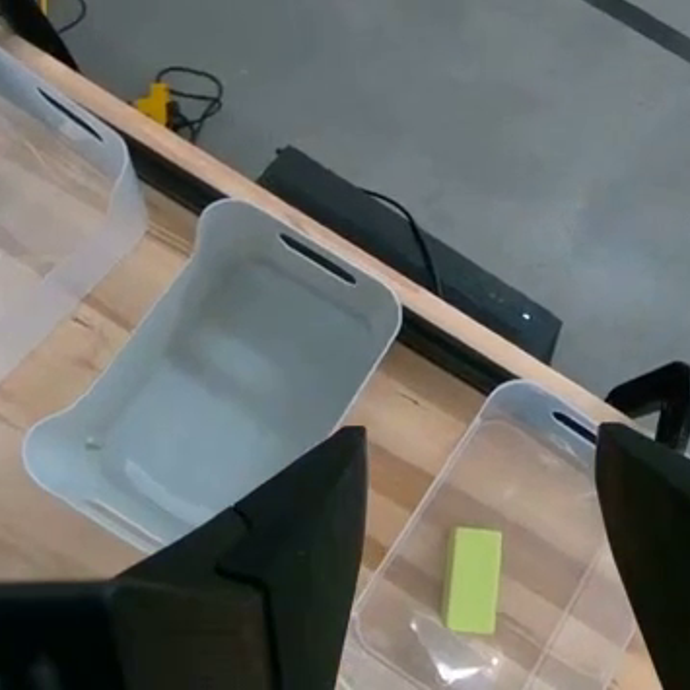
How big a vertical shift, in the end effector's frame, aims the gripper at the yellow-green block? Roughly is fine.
down by 201 mm
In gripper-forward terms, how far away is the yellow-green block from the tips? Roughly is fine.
approx. 228 mm
